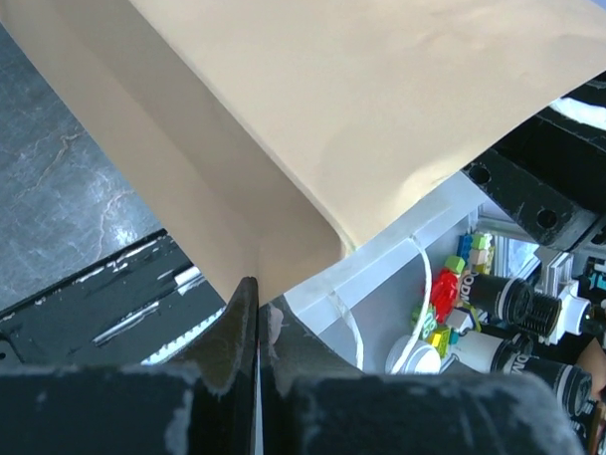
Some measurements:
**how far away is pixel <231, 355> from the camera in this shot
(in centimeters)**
7.9 centimeters.

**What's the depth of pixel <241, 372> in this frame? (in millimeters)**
71 millimeters.

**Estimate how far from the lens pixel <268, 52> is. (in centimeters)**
11.5 centimeters.

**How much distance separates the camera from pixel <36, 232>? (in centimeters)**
33.6 centimeters.

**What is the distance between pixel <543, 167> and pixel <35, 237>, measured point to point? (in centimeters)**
35.6 centimeters.

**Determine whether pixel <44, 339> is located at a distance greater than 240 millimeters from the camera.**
Yes.

